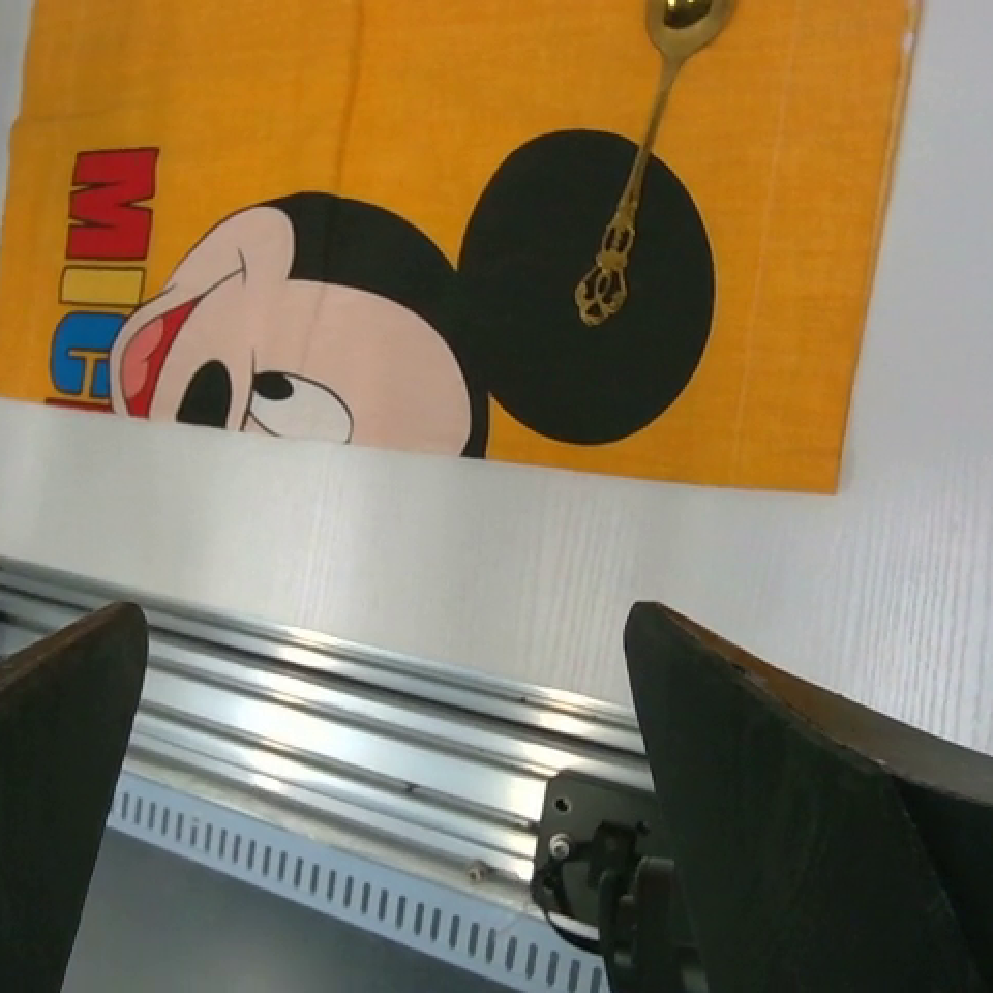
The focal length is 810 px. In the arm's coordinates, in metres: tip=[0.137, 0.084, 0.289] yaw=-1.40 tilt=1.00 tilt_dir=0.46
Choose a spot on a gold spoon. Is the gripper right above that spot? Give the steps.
Gold spoon: pixel (677, 29)
Going straight down, the gripper lands at: (614, 581)
Error right in the image ≈ 0.037 m
Error up in the image ≈ 0.270 m
Image right, in the arm's axes = (cos(yaw), sin(yaw)) = (cos(-1.40), sin(-1.40)) = (0.170, -0.985)
Image up, in the arm's axes = (-sin(yaw), cos(yaw)) = (0.985, 0.170)
Move = error right · image right + error up · image up = 0.037 · (0.170, -0.985) + 0.270 · (0.985, 0.170) = (0.272, 0.009) m
Goal = tip + move = (0.137, 0.084) + (0.272, 0.009) = (0.409, 0.093) m
Length of the move = √(0.272² + 0.009²) = 0.272 m
Lined up (within 0.02 m)? 0.272 ≥ 0.02, so no
